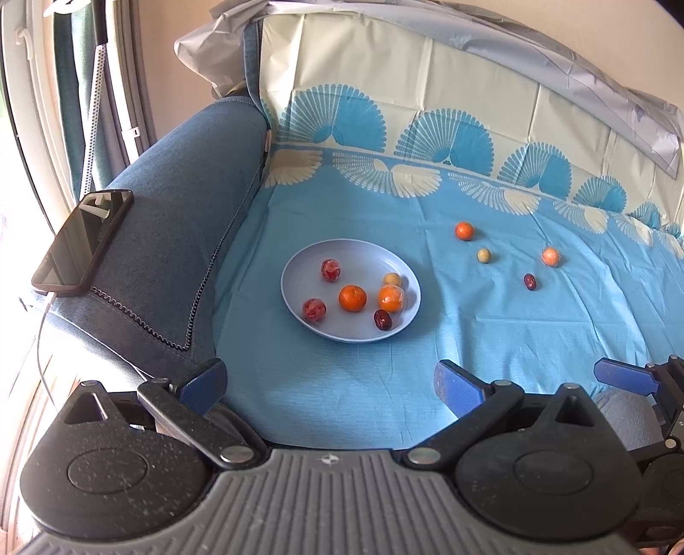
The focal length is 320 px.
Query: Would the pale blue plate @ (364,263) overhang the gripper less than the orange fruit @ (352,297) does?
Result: no
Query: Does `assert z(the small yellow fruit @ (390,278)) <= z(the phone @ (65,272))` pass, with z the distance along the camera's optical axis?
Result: no
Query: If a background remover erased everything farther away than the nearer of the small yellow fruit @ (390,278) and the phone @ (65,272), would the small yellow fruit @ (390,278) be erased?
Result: yes
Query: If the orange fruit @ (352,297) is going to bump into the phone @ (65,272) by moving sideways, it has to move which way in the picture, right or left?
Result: left
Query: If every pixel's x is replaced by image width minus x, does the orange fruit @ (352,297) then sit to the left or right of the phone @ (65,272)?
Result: left
